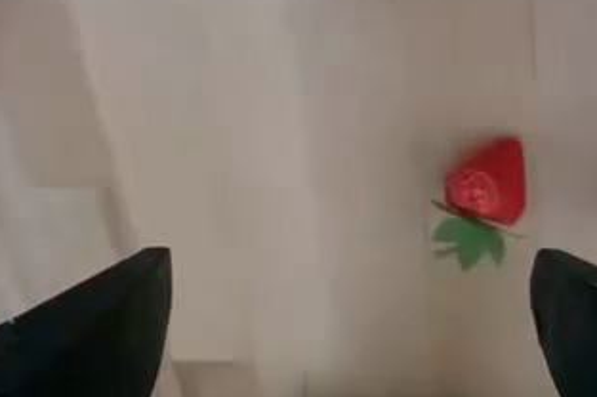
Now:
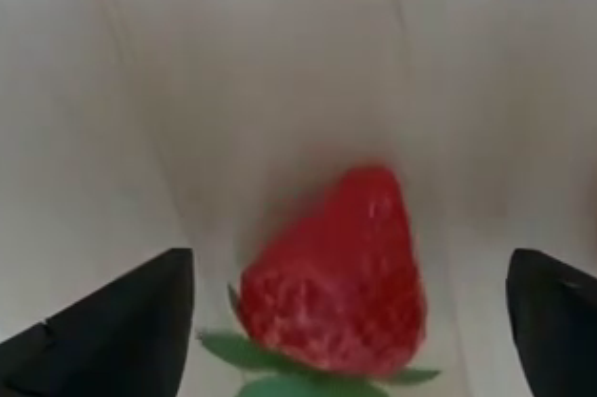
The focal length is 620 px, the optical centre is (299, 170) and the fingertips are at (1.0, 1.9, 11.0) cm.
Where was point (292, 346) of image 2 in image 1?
[471, 201]
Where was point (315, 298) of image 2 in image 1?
[484, 184]
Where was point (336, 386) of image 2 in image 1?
[483, 226]
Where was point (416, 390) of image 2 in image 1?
[516, 240]
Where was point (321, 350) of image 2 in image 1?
[482, 204]
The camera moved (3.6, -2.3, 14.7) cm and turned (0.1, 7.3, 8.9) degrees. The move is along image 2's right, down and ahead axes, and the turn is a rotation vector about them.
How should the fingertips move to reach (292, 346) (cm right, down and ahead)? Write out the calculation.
In image 1: (471, 201)
Lens distortion: small
With the camera's turn undone = (471, 201) rotated by (-0.1, -7.3, -8.9) degrees = (391, 181)
Disparity in y = 181 - 346 = -165 px
Pixels from centre = 181 - 170 = 11 px
Depth = (focal length · move down - pixels from centre · move ahead) / disparity = (620 · (-2.3) - 11 · 14.7) / (-165) = (-1426 - 161.7) / (-165) = -1587.7 / (-165) = 9.6 cm
Right of the camera = (x - centre x) · depth / focal length = (292 - 299) · 9.6 / 620 = -0.1 cm
Down from the camera = (y - centre y) · depth / focal length = (346 - 170) · 9.6 / 620 = 2.7 cm
Offset = (right, down, depth) - fingertips = (-0.1, 2.7, 9.6) - (1.0, 1.9, 11.0) = (-1.1, 0.8, -1.4) cm
Would closing now pinch that exact spot? yes
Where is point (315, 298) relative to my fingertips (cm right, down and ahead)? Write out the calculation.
In image 1: (484, 184)
Lens distortion: small
With the camera's turn undone = (484, 184) rotated by (-0.1, -7.3, -8.9) degrees = (401, 163)
Disparity in y = 163 - 298 = -135 px
Pixels from centre = 163 - 170 = -7 px
Depth = (focal length · move down - pixels from centre · move ahead) / disparity = (620 · (-2.3) - (-7) · 14.7) / (-135) = (-1426 - (-102.9)) / (-135) = -1323.1 / (-135) = 9.8 cm
Right of the camera = (x - centre x) · depth / focal length = (315 - 299) · 9.8 / 620 = 0.3 cm
Down from the camera = (y - centre y) · depth / focal length = (298 - 170) · 9.8 / 620 = 2.0 cm
Offset = (right, down, depth) - fingertips = (0.3, 2.0, 9.8) - (1.0, 1.9, 11.0) = (-0.7, 0.1, -1.2) cm
Would closing now pinch that exact spot? yes
